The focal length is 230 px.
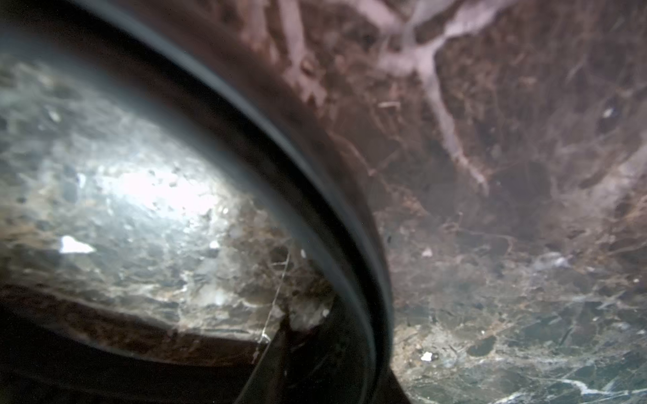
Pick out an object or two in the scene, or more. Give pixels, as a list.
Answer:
- belt (363, 251)

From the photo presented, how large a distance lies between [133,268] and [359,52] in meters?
0.085

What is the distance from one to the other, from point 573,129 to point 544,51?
0.085 ft

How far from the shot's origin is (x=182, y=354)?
90mm

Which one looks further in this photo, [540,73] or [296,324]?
[296,324]

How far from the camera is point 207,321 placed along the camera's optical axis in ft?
0.274

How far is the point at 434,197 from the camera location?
0.072 metres

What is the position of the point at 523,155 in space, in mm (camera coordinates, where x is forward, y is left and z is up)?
(69, -60, 13)

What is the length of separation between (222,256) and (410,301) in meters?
0.075

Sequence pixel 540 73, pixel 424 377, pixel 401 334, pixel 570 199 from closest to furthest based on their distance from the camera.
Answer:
pixel 540 73, pixel 570 199, pixel 401 334, pixel 424 377

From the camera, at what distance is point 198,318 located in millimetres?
82

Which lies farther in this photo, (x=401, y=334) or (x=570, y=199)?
(x=401, y=334)

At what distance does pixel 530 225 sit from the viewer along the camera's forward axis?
3.26 inches

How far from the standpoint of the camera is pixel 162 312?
79mm

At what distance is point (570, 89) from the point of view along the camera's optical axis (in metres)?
0.062

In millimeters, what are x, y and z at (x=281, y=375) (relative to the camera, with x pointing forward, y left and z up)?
(70, 13, -51)

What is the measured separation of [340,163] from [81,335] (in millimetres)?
107

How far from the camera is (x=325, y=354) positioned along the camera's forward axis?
9.0 cm
